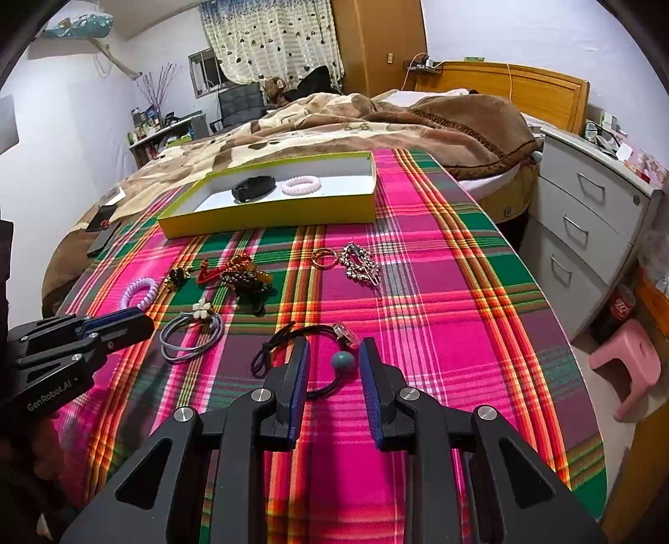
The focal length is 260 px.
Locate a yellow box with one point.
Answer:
[272,218]

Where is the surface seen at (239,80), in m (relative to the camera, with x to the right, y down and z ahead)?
(-0.916, -1.971, 1.840)

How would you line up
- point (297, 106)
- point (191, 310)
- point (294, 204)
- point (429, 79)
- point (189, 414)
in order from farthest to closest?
point (429, 79) → point (297, 106) → point (294, 204) → point (191, 310) → point (189, 414)

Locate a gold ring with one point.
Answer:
[324,257]

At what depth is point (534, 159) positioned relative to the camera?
21.86 inches

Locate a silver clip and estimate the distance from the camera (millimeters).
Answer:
[359, 263], 210 millimeters

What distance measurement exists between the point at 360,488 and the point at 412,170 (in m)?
0.394

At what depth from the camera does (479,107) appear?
2.011 feet

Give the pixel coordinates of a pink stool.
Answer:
(640, 355)

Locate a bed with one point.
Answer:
[376,121]

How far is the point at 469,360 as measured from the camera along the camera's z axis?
0.135 meters

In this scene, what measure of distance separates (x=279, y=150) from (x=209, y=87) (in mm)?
2283

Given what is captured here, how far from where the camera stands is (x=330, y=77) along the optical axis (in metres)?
2.002

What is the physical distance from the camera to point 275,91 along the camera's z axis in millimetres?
1937

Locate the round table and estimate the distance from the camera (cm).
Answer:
(480,293), 17.2 cm

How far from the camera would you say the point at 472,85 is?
1032mm

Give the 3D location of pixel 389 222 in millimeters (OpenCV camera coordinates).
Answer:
(57, -59, 253)

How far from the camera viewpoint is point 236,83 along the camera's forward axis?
188.7cm

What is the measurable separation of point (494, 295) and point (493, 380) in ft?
0.234

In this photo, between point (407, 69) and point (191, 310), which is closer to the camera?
point (191, 310)

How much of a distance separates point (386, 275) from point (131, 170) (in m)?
2.698

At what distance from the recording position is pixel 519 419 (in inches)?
3.92
